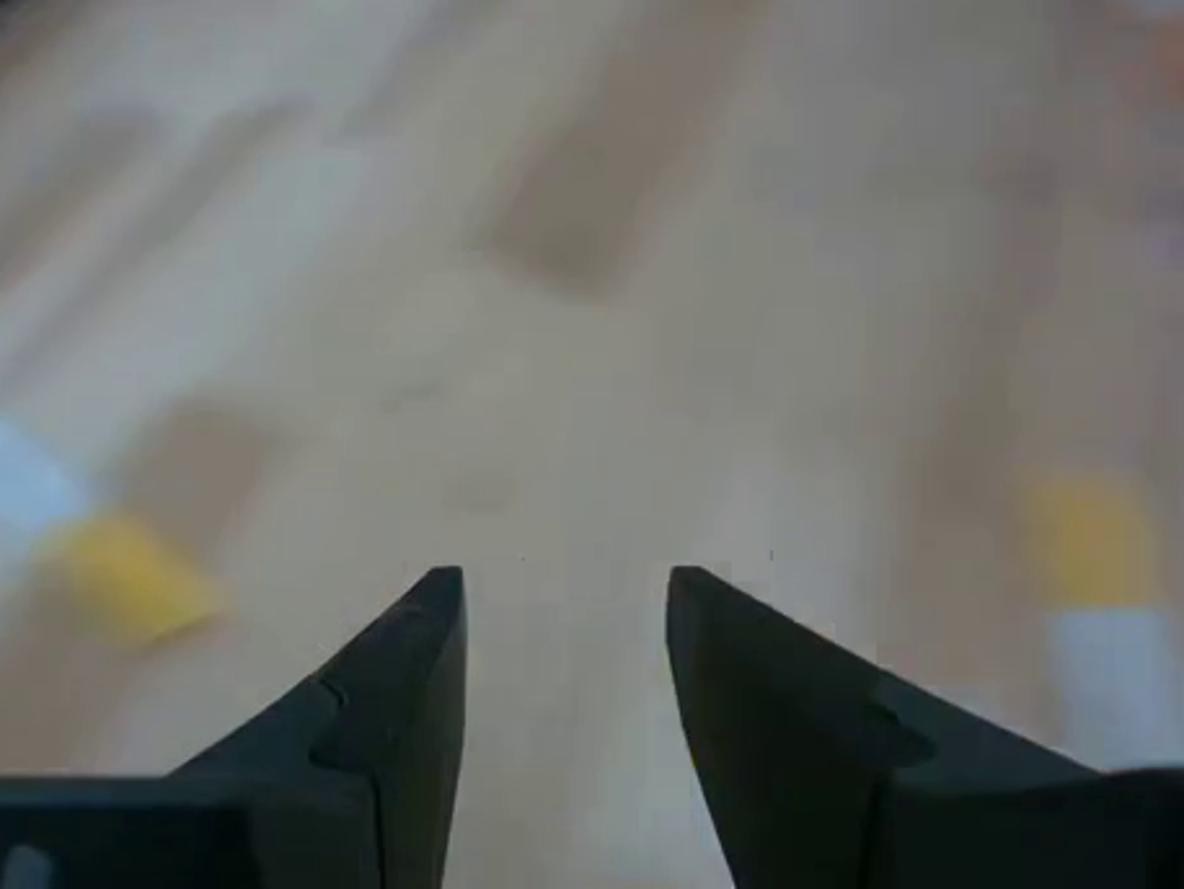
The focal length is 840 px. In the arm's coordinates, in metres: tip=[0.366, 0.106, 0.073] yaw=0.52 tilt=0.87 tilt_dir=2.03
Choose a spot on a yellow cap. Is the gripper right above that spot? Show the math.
Yellow cap: at (130, 575)
Where the gripper would land: (504, 726)
Gap right in the picture ≈ -0.087 m
Gap up in the picture ≈ 0.033 m
Picture right, in the arm's axes = (cos(yaw), sin(yaw)) = (cos(0.52), sin(0.52)) = (0.868, 0.497)
Picture up, in the arm's axes = (-sin(yaw), cos(yaw)) = (-0.497, 0.868)
Move = gap right · picture right + gap up · picture up = -0.087 · (0.868, 0.497) + 0.033 · (-0.497, 0.868) = (-0.092, -0.015) m
Target = tip + move = (0.366, 0.106) + (-0.092, -0.015) = (0.274, 0.091) m
Length of the move = √((-0.092)² + (-0.015)²) = 0.093 m
Lined up (within 0.02 m)? 0.093 ≥ 0.02, so no
